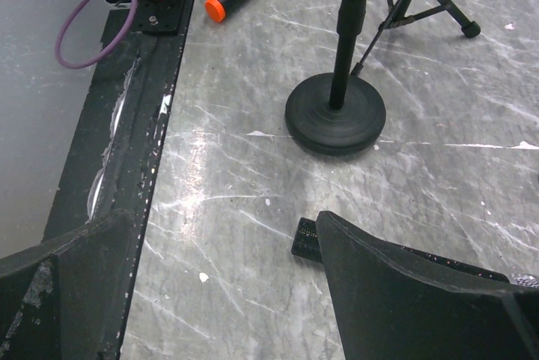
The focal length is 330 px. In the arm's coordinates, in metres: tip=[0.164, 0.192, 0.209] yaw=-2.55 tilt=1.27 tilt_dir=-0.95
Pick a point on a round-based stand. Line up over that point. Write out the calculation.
Round-based stand: at (336, 133)
Spot straight below the gripper: (247, 273)
Gap right in the image ~ 0.105 m
Gap up in the image ~ 0.151 m
Image right, in the arm's axes = (cos(yaw), sin(yaw)) = (cos(-2.55), sin(-2.55)) = (-0.830, -0.558)
Image up, in the arm's axes = (-sin(yaw), cos(yaw)) = (0.558, -0.830)
Move = gap right * image right + gap up * image up = 0.105 * (-0.830, -0.558) + 0.151 * (0.558, -0.830) = (-0.003, -0.184) m
Goal = tip + move = (0.164, 0.192) + (-0.003, -0.184) = (0.161, 0.008) m
Distance to move = sqrt((-0.003)**2 + (-0.184)**2) = 0.184 m
Lined up to begin with (within 0.02 m)? 0.184 >= 0.02, so no
